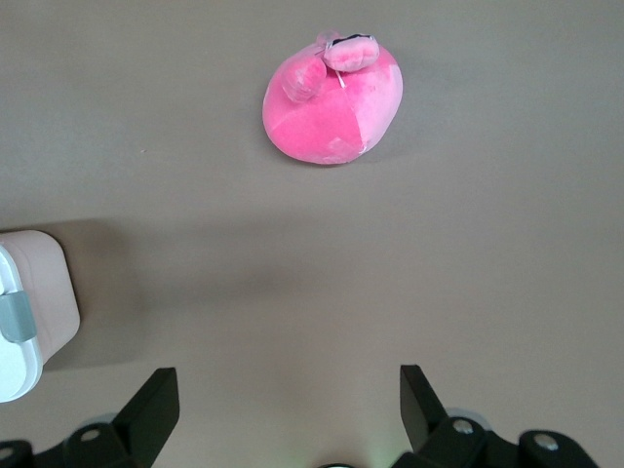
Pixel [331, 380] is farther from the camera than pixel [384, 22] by 11.7 cm.
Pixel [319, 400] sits 66.2 cm from the camera.
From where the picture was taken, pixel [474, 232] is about 59.5 cm away.
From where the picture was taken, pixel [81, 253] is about 61.7 cm away.
